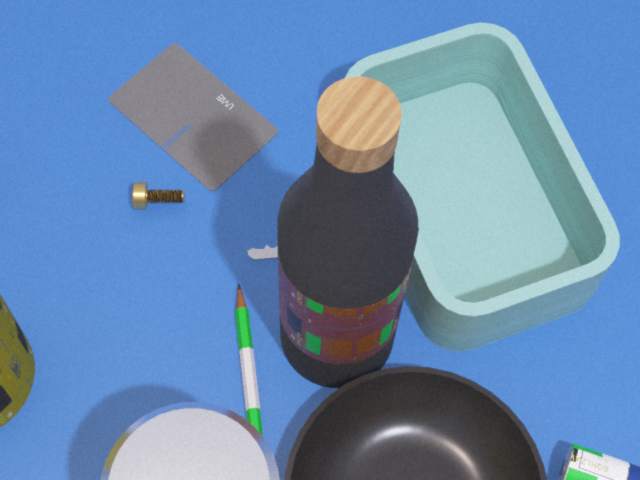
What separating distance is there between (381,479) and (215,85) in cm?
24.5

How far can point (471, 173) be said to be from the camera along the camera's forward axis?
679mm

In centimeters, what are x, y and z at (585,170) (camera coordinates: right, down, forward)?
(13.6, -3.6, 62.4)

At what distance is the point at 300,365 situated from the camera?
618 millimetres

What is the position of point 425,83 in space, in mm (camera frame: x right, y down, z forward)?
(59, -88, 685)

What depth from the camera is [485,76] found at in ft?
2.27

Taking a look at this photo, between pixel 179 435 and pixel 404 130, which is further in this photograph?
pixel 404 130

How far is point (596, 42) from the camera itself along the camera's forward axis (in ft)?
2.36

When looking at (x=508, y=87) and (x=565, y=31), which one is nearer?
(x=508, y=87)

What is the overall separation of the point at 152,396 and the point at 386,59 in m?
0.21

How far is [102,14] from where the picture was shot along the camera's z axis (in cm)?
72.0

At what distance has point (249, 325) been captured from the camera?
2.092ft

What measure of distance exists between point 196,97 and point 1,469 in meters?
0.23

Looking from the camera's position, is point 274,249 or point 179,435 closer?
point 179,435

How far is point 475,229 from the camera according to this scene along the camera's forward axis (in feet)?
2.18

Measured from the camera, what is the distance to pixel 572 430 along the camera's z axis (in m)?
0.62

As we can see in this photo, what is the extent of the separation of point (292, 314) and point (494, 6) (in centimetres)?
26.7
